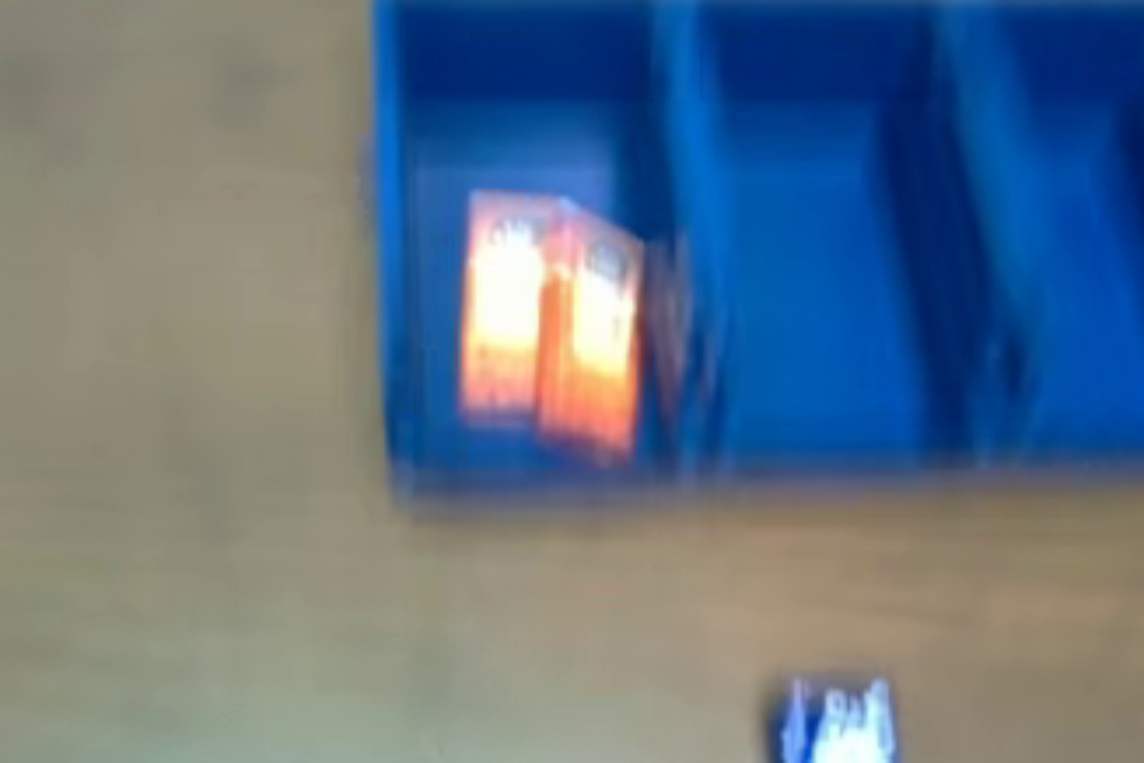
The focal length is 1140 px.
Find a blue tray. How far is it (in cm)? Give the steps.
Position in the image: (953, 187)
Endpoints: (849, 1), (856, 470)
Size in pixels = sqrt((856 - 849)**2 + (470 - 1)**2) = 469 px
Actual size ~ 16.5 cm
Distance from the camera = focal length * actual size / size in pixels = 1140 * 16.5 / 469 = 40.1 cm
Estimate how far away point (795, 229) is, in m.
0.435
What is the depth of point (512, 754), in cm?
35.8
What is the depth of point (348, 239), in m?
0.415
